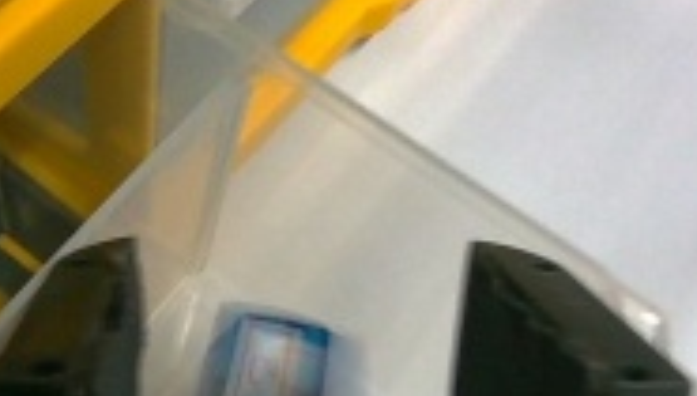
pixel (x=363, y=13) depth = 255mm
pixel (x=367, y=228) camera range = 244mm
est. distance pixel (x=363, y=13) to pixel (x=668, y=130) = 112mm
